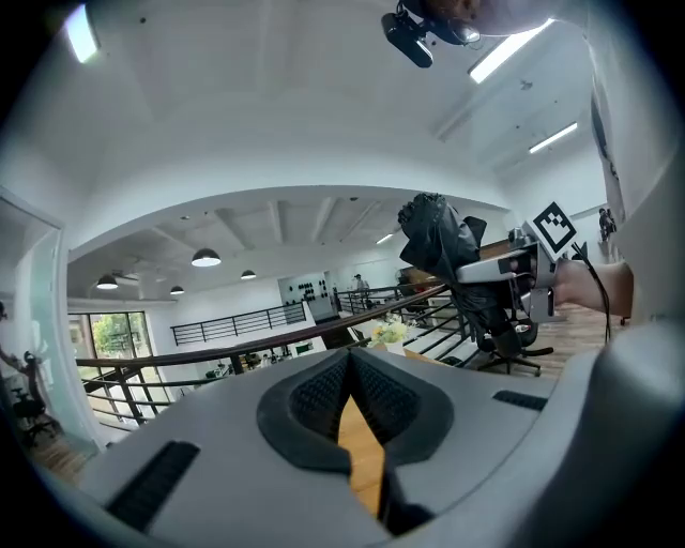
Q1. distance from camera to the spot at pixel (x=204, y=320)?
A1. 5451 millimeters.

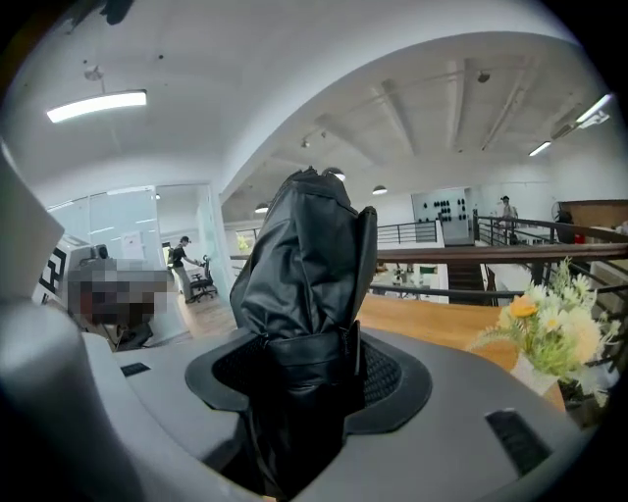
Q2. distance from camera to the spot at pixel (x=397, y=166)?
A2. 4975 millimeters.

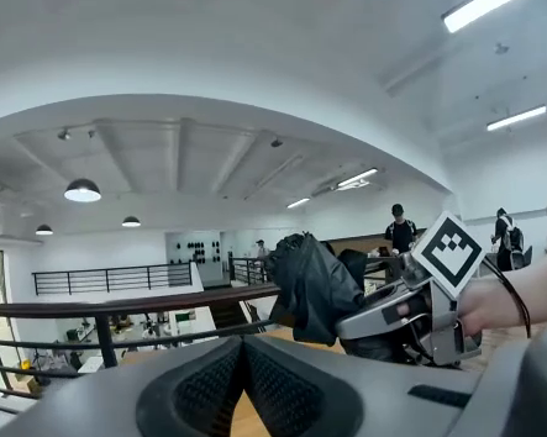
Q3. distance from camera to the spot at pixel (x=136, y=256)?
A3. 5296 millimeters.

